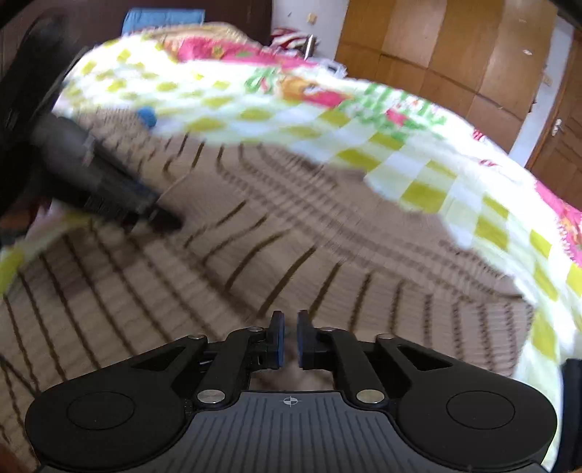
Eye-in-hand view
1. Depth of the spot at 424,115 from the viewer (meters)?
0.763 m
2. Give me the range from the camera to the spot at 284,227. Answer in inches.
9.8 in
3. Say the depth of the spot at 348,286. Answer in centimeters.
21.3 cm
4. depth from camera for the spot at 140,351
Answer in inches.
5.6 in
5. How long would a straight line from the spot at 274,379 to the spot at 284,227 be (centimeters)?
13.8 cm
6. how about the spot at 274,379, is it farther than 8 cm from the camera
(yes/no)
yes
